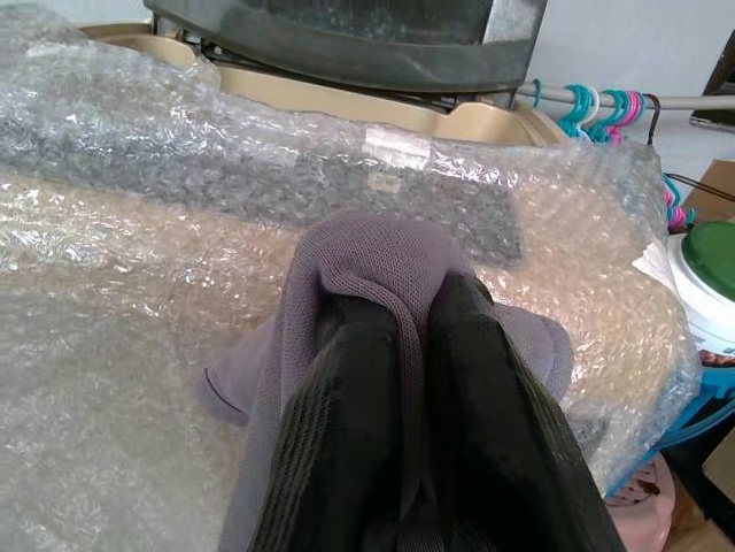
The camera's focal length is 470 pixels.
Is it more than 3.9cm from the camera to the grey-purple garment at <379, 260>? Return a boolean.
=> true
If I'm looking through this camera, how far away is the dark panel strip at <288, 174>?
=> 23.9cm
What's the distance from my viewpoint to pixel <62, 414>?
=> 22.7cm
